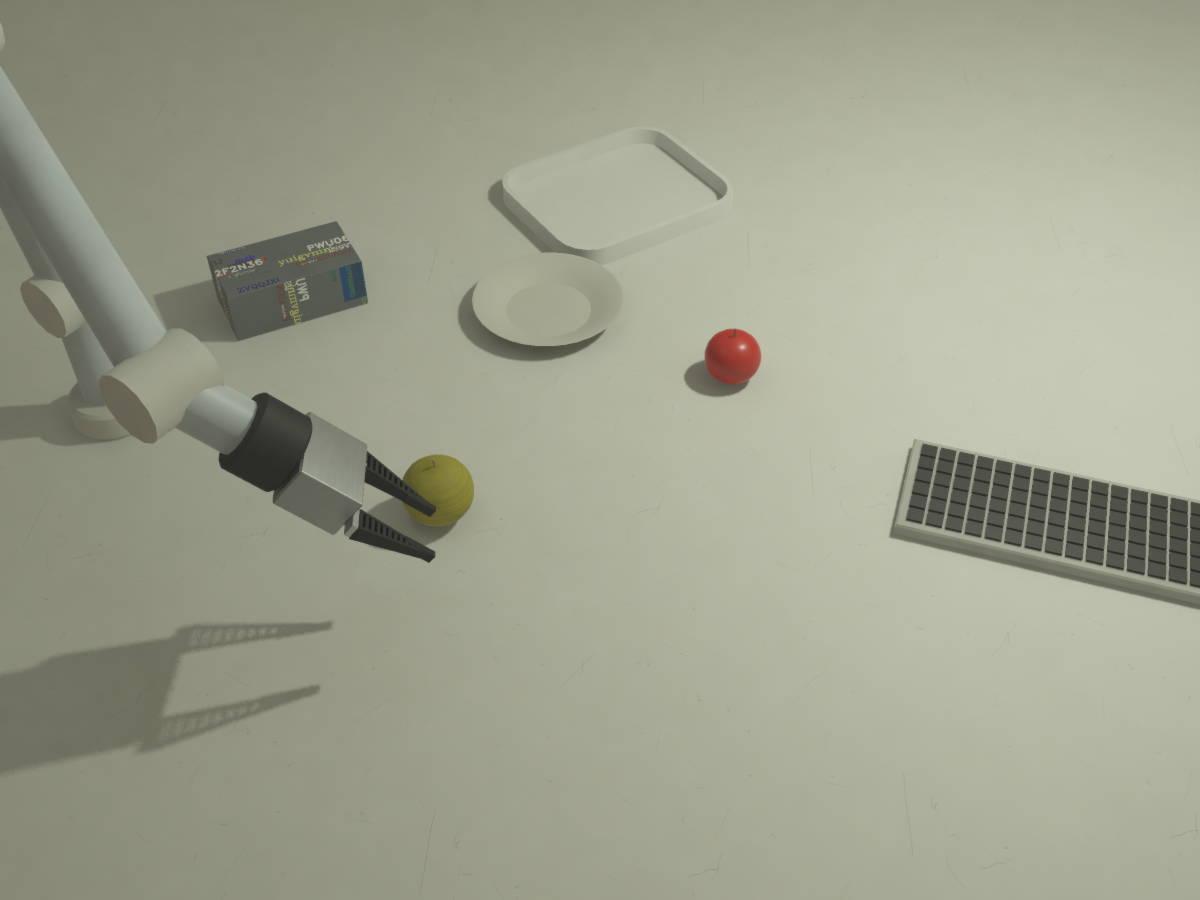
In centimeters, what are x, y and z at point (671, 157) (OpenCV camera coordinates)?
(9.7, -39.8, 177.3)

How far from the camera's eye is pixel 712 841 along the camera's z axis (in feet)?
3.45

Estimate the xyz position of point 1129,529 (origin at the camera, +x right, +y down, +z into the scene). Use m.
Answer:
(0.516, 0.078, 1.270)

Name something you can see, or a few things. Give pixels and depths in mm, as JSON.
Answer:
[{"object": "box", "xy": [288, 280], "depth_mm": 1479}, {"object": "keyboard", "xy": [1052, 520], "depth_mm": 1278}]

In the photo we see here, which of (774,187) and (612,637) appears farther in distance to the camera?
(774,187)

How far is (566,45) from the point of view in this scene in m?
2.01

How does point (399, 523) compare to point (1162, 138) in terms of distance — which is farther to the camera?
point (1162, 138)

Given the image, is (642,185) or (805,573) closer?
(805,573)

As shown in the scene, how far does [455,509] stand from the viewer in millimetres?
1261

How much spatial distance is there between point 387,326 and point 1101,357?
0.82m

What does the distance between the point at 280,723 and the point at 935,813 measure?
1.837 feet

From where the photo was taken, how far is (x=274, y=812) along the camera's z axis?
1070mm

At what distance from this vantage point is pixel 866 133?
1.82m

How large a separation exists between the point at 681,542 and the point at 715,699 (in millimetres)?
186

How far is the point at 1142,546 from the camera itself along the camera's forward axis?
1.25 metres

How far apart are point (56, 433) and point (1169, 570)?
1139 mm

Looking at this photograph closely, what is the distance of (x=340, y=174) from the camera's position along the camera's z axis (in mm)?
1749

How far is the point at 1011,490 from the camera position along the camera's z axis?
1311 mm
